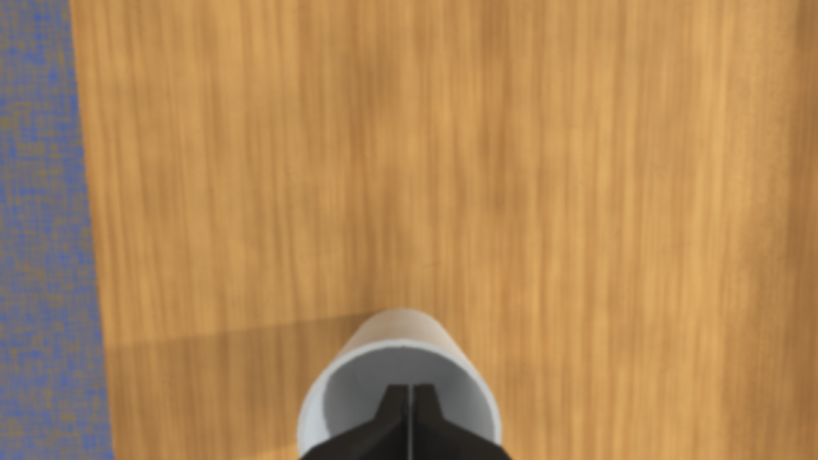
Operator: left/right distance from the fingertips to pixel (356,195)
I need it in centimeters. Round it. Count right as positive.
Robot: -3
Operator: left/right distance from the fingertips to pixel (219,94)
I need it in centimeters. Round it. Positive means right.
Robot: -11
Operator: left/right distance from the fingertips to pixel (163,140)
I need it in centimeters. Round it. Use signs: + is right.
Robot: -14
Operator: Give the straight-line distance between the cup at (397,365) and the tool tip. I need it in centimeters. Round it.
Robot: 20
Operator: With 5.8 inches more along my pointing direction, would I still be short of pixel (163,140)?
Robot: Yep
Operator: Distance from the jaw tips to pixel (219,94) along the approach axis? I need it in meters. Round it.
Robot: 0.19
